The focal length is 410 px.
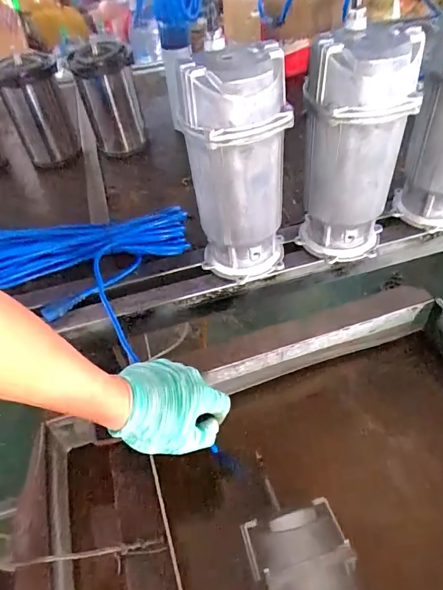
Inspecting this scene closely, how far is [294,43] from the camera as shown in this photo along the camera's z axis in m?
1.163

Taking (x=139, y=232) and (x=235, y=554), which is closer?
(x=235, y=554)

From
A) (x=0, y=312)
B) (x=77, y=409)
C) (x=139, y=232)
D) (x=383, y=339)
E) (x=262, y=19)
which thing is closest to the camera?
(x=0, y=312)

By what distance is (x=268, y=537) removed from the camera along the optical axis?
1.588 ft

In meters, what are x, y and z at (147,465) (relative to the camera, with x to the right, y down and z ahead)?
(-0.103, 0.241, 0.578)

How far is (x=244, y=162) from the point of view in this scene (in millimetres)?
490

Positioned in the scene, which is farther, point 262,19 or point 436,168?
point 262,19

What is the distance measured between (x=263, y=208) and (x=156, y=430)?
0.312 meters

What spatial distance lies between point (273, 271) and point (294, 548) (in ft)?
1.212

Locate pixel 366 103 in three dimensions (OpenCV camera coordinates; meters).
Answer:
(0.168, -0.222, 0.476)

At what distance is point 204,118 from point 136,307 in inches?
11.60

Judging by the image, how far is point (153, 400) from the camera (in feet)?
1.385

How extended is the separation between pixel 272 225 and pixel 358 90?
192 millimetres

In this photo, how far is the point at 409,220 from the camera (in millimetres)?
697

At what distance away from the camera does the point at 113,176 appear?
3.386 feet

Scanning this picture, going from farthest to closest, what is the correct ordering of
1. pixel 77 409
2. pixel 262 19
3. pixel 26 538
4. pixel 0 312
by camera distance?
pixel 262 19 > pixel 26 538 > pixel 77 409 > pixel 0 312

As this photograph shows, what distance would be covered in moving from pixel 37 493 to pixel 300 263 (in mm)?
468

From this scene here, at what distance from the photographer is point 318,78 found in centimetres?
48.8

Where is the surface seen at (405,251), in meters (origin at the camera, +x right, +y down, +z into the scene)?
(0.309, -0.074, 0.691)

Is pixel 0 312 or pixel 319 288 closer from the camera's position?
pixel 0 312

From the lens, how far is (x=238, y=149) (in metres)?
0.485

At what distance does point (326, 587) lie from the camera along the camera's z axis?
0.438 metres

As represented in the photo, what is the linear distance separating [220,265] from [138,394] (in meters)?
0.287
